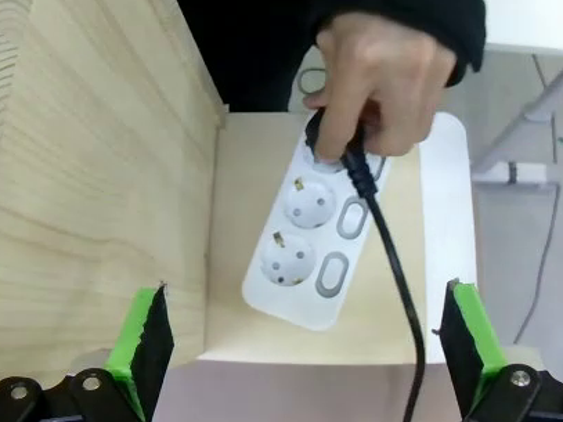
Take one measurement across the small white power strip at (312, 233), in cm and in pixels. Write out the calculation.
Physical size: about 6.9 cm
Opposite edges: (269, 217), (360, 252)
Size in the image = sqrt((360 - 269)^2 + (252 - 217)^2) = 97 px
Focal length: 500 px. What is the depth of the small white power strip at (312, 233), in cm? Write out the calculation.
Depth = focal length * physical size / size in the image = 500 * 6.9 / 97 = 35.6 cm
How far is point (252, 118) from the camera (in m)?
0.403
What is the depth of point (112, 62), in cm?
19.1
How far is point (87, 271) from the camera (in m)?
0.171
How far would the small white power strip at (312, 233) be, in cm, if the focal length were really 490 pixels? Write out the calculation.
Depth = focal length * physical size / size in the image = 490 * 6.9 / 97 = 34.9 cm
